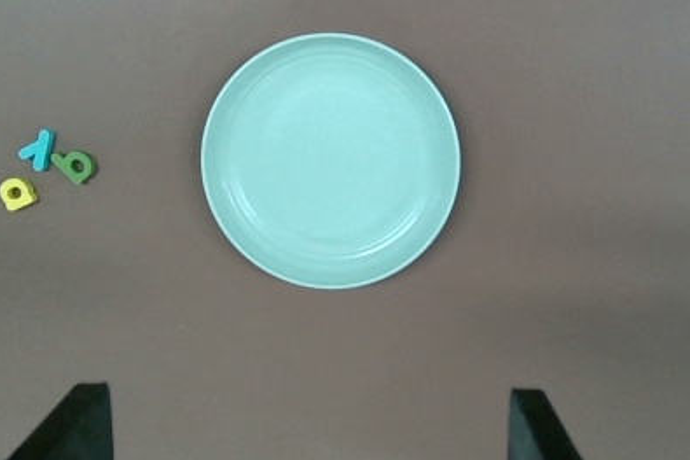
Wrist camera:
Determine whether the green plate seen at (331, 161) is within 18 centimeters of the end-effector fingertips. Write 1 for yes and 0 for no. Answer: 0
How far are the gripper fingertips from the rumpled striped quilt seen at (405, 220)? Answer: No rumpled striped quilt in view, so I can't say.
